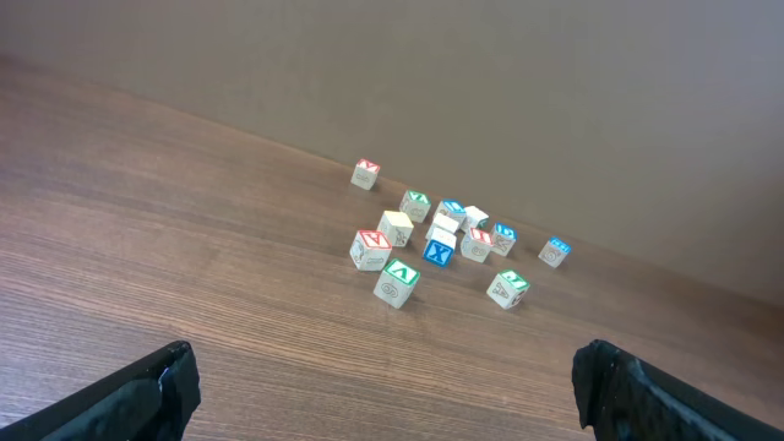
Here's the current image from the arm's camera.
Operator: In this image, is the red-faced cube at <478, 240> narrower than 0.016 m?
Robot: No
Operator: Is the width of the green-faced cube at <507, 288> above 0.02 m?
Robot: Yes
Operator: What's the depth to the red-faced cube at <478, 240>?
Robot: 0.500 m
